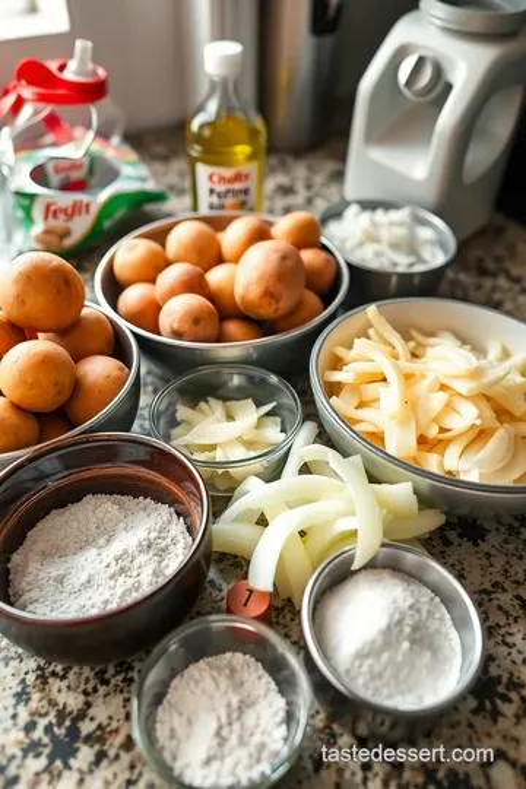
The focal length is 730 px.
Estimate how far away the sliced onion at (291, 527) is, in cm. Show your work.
Opposite edges: (338, 499), (253, 588)
Real size ≈ 10.1 cm
Size in the image = sqrt((338 - 253)^2 + (588 - 499)^2) = 123 px
Depth = focal length * real size / size in the image = 730 * 10.1 / 123 = 59.9 cm
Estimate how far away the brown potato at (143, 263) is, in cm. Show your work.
Opposite edges: (112, 263), (168, 263)
Real size ≈ 6.2 cm
Size in the image = 168 - 112 = 56 px
Depth = focal length * real size / size in the image = 730 * 6.2 / 56 = 80.8 cm
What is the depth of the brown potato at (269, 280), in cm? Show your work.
Opposite edges: (269, 240), (269, 321)
Real size ≈ 8.3 cm
Size in the image = 321 - 240 = 81 px
Depth = focal length * real size / size in the image = 730 * 8.3 / 81 = 74.8 cm
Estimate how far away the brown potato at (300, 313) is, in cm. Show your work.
Opposite edges: (315, 293), (276, 333)
Real size ≈ 5.9 cm
Size in the image = sqrt((315 - 276)^2 + (333 - 293)^2) = 56 px
Depth = focal length * real size / size in the image = 730 * 5.9 / 56 = 76.9 cm
